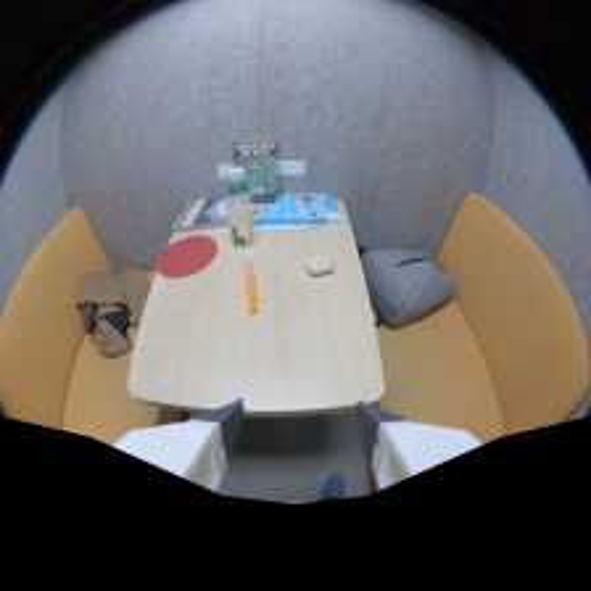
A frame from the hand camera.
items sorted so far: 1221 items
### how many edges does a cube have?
a cube has 12 edges.

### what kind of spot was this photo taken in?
a small booth with grey padded walls

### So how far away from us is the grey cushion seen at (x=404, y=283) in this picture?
69.6 cm

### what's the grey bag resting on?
the grey bag is resting on the yellow bench seat on the right.

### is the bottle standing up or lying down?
standing upright

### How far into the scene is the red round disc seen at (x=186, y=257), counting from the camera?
54.5 cm

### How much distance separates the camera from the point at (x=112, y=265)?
90.6 cm

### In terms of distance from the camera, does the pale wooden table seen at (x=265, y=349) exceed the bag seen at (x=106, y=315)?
No

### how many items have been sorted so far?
1221 items

